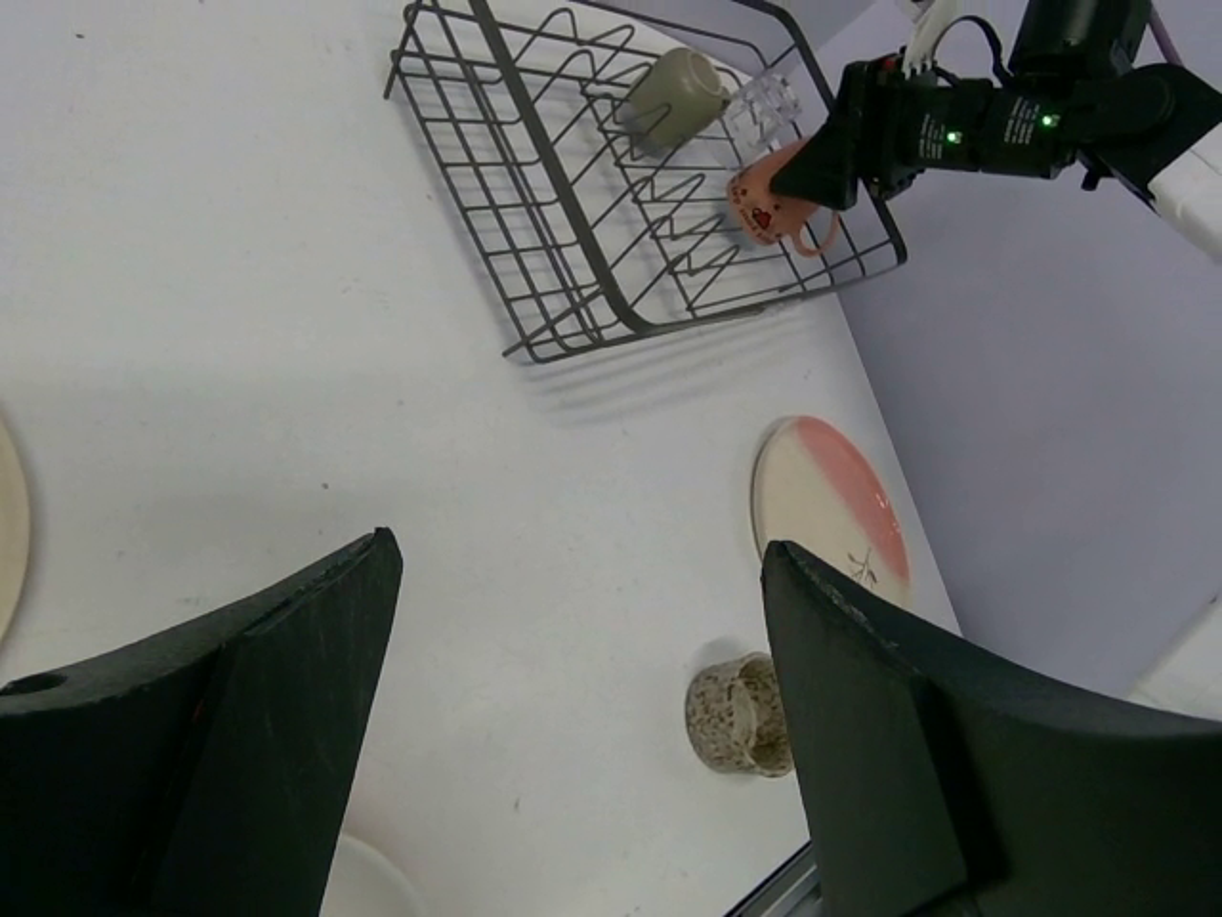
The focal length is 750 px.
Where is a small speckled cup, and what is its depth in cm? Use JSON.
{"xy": [736, 717], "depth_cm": 43.1}
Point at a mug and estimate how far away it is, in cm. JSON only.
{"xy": [774, 218], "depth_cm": 63.9}
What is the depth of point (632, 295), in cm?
55.5
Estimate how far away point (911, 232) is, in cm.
78.1
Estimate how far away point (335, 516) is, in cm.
34.8
